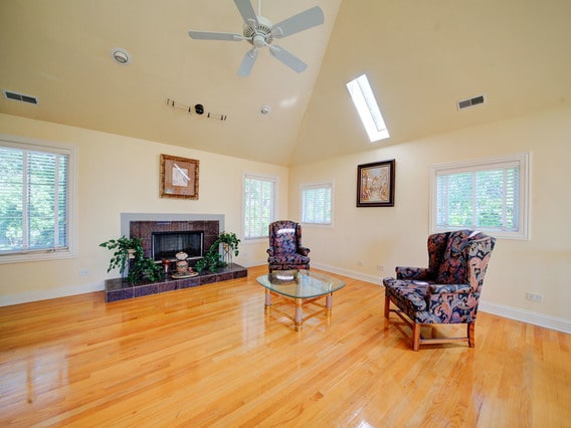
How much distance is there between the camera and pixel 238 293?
12.0 feet

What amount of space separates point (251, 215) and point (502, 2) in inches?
193

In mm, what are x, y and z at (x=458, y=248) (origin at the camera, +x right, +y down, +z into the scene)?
(1982, 395, 2552)

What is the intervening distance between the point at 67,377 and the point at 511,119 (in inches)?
212

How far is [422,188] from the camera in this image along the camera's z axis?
3.71m

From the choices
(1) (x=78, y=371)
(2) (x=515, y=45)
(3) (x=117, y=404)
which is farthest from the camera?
(2) (x=515, y=45)

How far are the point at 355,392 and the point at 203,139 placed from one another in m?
4.45

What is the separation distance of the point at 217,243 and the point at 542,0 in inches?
208

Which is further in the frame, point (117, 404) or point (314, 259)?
point (314, 259)

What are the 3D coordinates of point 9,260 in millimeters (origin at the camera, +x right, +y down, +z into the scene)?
(-3694, 627, 3128)

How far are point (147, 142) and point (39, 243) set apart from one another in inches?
85.2

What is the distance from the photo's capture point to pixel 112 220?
12.5 ft

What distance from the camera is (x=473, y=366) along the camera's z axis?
1.97 metres

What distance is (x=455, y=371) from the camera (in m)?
1.91

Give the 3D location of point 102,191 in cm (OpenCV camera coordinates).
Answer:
(-295, -37, 373)

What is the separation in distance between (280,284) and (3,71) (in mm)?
4172

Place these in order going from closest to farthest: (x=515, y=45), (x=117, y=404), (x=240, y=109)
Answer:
(x=117, y=404) < (x=515, y=45) < (x=240, y=109)

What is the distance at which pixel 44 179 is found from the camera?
3372 millimetres

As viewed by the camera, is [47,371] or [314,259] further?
[314,259]

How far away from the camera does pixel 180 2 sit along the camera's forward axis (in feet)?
8.43

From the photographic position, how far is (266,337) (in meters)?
2.39

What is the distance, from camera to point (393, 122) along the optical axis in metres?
3.76

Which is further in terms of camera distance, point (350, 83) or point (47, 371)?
point (350, 83)
